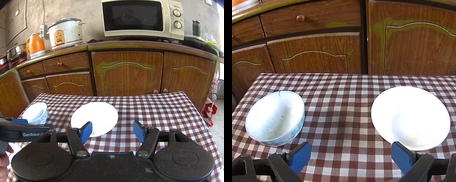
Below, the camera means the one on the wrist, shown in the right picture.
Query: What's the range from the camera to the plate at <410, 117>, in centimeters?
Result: It's roughly 31.8 centimeters from the lens.
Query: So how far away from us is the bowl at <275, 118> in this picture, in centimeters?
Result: Looks like 33.5 centimeters.
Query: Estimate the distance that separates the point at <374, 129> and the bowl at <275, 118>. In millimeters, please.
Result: The distance is about 216 millimeters.
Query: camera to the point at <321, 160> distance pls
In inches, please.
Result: Close to 10.8 inches.
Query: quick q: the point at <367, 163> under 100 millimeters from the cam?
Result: No
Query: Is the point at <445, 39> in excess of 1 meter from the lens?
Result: No
